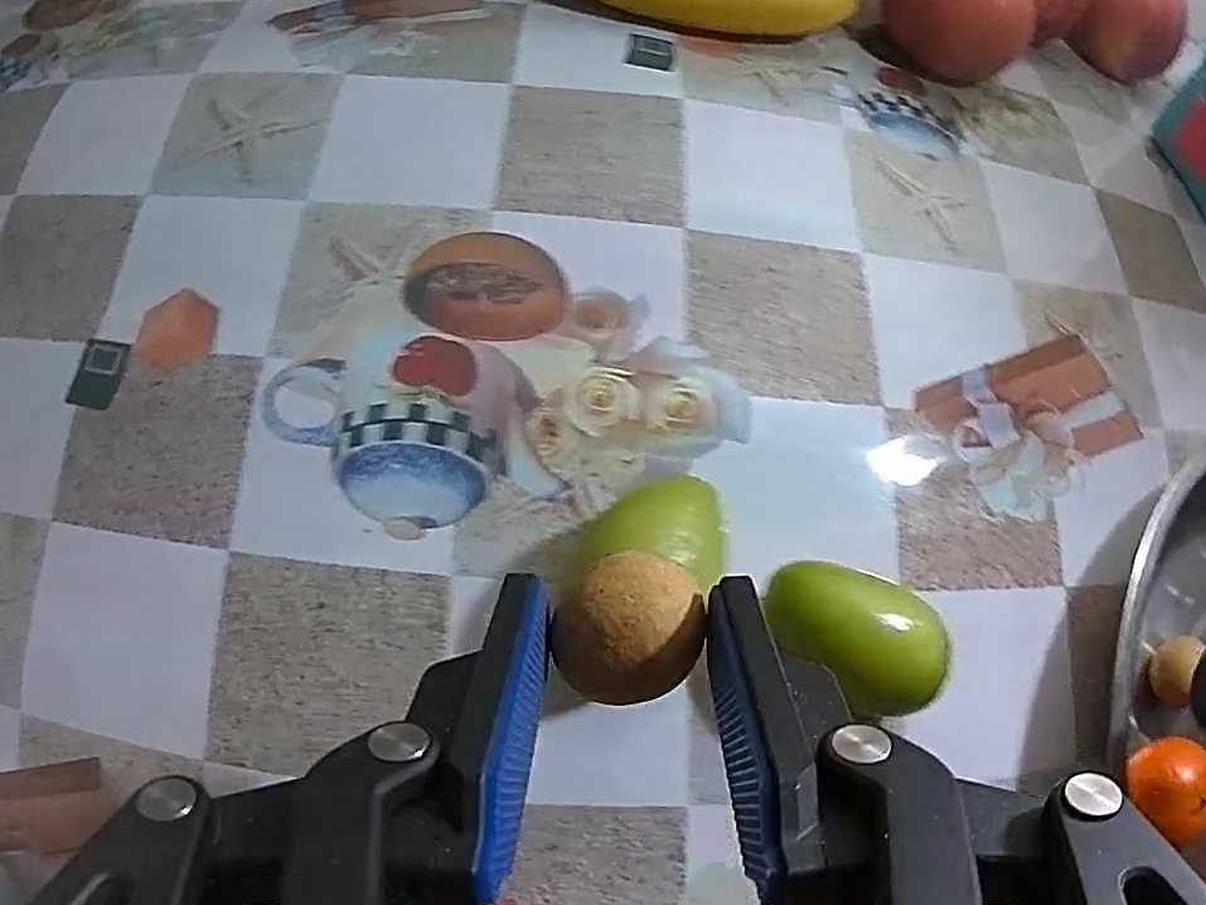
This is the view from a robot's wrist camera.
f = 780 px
**Sweeping your eyes across this photo in one direction, from which side, left or right, should you start so that the green fruit near (853, 622) is seen before the tan round fruit near (629, 634)?**
right

**From the camera's view, which side of the tan round fruit near (629, 634) faces away from the green fruit near (853, 622), left or right, so a sideways reach there won't hit the green fruit near (853, 622)?**
left

**With a depth crop keeping only points closer than some threshold, which of the green fruit near (853, 622) or the tan round fruit near (629, 634) could be kept while the other is removed?**
the tan round fruit

**Under the rule 'ignore the tan round fruit near (629, 634) unless it is the farther of it and the green fruit near (853, 622) from the lens', is the tan round fruit near (629, 634) ignored?**
yes

